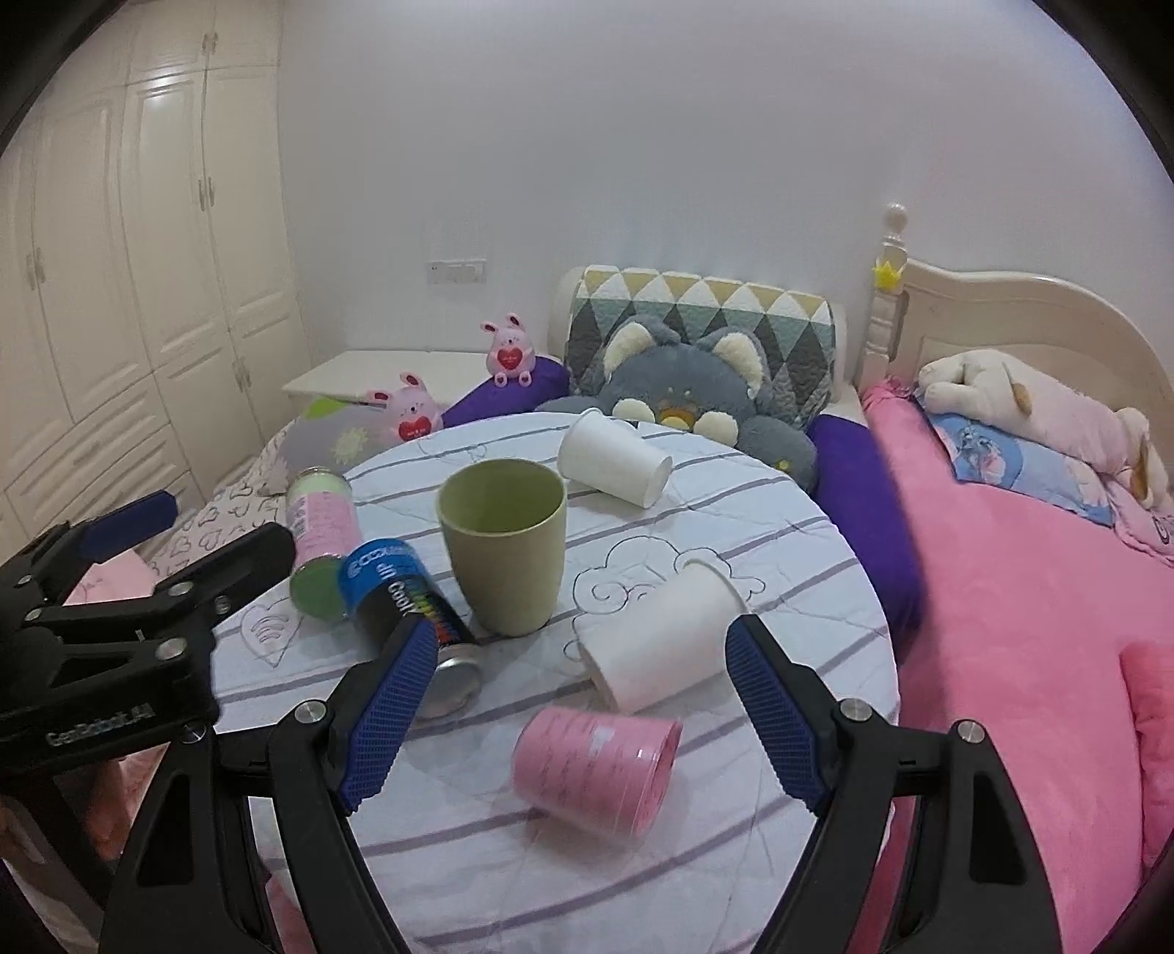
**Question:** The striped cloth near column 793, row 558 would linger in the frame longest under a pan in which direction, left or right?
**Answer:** Right.

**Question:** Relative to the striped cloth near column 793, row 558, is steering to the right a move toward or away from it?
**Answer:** Toward.

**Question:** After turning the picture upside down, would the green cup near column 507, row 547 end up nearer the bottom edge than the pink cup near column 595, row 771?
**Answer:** Yes.

